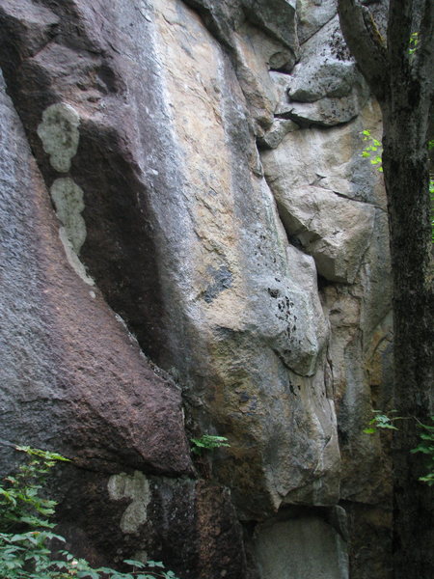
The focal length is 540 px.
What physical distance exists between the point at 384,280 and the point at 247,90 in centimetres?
272

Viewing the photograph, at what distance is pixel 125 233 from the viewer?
417 cm

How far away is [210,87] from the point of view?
5.40 meters

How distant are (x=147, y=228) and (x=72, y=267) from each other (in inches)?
25.0

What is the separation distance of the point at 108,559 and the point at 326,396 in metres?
2.88

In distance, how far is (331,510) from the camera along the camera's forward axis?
522 centimetres

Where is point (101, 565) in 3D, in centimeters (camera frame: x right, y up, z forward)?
(-70, -168, 330)

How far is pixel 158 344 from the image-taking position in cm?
412

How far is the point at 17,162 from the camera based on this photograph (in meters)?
3.94

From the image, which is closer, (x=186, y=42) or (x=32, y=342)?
(x=32, y=342)

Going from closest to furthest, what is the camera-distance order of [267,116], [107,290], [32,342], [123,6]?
[32,342] → [107,290] → [123,6] → [267,116]

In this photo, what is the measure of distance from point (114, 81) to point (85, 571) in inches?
138

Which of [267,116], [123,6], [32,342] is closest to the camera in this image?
[32,342]

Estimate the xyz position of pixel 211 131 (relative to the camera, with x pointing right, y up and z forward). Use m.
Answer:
(-0.05, 1.48, 5.09)

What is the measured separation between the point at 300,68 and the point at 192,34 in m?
2.13

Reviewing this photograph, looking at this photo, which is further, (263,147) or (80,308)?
(263,147)

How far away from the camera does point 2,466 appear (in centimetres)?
307

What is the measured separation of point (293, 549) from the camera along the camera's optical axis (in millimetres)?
4875

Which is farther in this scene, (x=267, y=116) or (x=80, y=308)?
(x=267, y=116)

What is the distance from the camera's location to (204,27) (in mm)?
5785

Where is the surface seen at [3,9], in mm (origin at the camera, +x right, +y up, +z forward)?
(-1584, 2077, 4027)

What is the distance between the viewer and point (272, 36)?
6898 millimetres

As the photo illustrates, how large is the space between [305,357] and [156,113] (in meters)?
2.49
